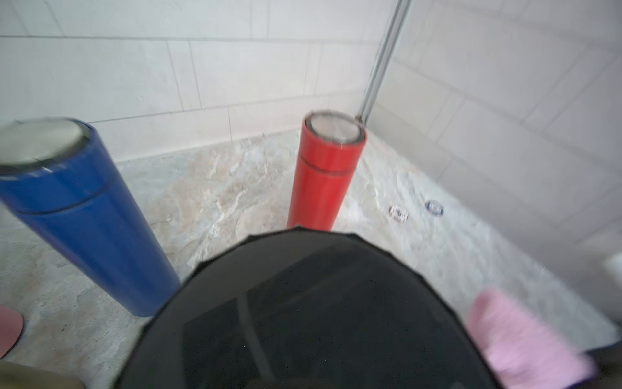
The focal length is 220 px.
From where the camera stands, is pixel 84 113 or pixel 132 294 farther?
pixel 84 113

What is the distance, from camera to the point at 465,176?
54.4cm

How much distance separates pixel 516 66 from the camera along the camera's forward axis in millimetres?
415

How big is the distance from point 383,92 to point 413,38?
0.139 metres

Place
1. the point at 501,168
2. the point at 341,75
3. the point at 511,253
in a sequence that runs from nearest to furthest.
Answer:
the point at 511,253, the point at 501,168, the point at 341,75

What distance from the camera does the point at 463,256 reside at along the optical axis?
1.309 ft

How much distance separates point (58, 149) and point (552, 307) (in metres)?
0.637

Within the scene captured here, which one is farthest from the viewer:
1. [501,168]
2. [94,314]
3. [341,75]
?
[341,75]

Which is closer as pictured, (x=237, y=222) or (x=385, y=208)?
(x=237, y=222)

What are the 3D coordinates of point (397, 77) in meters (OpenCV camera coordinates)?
(0.270, -0.334, 0.613)

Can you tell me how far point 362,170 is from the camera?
523mm

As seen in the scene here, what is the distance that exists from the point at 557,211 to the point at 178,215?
2.348 ft

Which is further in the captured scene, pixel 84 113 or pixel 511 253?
pixel 511 253

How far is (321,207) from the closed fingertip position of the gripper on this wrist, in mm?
160

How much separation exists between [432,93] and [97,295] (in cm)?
75.3

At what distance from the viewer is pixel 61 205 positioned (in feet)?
0.464

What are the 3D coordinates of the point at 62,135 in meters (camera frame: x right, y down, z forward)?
(-0.151, -0.041, 0.137)

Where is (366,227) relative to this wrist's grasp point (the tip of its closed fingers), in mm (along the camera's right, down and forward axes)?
(122, -8, 318)

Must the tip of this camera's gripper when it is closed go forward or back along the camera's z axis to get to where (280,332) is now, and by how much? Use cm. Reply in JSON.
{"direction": "back", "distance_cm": 4.2}

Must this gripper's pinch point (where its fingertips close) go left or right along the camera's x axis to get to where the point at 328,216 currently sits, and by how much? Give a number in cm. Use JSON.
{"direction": "right", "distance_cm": 3.1}

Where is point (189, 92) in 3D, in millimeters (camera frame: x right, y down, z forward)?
(-232, -215, 447)

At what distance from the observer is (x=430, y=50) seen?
0.526 metres

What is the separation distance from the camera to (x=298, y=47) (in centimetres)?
50.2

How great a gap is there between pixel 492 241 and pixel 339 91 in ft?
1.684

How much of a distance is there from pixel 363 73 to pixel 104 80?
0.612 meters

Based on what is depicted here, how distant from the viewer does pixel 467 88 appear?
0.489 meters

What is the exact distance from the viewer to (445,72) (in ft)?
1.687
